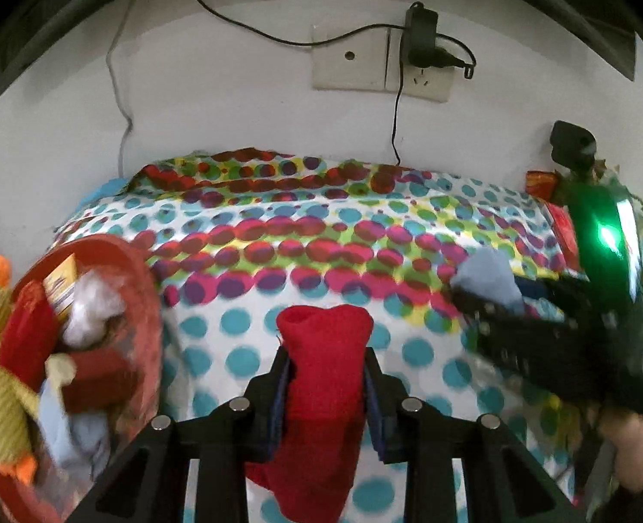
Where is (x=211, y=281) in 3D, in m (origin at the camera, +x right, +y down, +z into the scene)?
(-0.094, 0.016, 0.211)

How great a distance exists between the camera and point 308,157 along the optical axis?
13.00 inches

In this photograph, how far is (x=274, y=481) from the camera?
8.2 cm

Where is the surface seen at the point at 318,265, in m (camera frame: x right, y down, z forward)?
(-0.002, 0.003, 0.226)

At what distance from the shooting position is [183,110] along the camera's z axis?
0.266m

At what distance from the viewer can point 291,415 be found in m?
0.089

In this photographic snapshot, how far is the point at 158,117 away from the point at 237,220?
0.199m

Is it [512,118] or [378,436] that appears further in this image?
[512,118]

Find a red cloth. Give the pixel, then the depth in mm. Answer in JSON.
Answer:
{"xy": [323, 399], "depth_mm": 94}

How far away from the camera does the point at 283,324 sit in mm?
114

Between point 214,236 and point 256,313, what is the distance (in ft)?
0.351

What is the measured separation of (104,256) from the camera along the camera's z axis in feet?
0.696

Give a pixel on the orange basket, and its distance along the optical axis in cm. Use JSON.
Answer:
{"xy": [144, 296], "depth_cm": 15.6}

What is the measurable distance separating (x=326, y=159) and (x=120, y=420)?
35.7 cm

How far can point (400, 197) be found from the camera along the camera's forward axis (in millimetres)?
299

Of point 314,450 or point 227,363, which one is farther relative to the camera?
point 227,363

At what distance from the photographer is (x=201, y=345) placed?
16.9 centimetres

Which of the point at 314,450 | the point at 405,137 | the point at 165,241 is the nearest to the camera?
the point at 314,450

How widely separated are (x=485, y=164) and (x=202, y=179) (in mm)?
413
